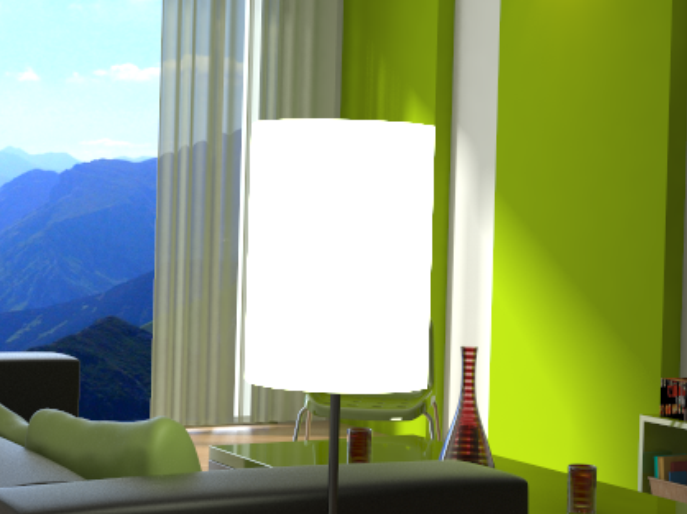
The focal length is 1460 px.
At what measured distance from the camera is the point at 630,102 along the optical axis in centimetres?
604

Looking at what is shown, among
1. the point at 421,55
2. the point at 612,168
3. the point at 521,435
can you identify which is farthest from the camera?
the point at 421,55

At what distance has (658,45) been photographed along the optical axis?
5906 millimetres

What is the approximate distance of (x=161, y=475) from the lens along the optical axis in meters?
2.61

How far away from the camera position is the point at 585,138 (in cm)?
627

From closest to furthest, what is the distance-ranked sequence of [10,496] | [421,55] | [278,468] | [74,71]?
[10,496]
[278,468]
[421,55]
[74,71]

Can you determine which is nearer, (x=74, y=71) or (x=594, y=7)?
(x=594, y=7)

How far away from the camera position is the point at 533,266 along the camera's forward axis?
258 inches

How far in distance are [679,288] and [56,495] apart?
3969 millimetres

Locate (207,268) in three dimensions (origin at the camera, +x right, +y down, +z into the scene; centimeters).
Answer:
(-70, 6, 746)

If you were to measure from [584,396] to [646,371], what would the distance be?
15.5 inches

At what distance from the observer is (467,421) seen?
165 inches

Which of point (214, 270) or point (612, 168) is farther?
point (214, 270)

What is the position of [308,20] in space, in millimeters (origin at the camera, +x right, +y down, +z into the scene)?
(-188, -1252, 7689)

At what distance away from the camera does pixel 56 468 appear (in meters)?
2.69

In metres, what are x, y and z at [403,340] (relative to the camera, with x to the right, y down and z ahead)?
(0.09, 0.12, 2.15)

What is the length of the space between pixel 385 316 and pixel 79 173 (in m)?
11.4

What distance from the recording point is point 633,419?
237 inches

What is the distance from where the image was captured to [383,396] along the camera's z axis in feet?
18.8

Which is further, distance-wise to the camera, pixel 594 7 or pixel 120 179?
pixel 120 179

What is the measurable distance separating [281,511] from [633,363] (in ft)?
12.3

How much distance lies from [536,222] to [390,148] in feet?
14.7

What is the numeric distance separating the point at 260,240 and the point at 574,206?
4304 mm
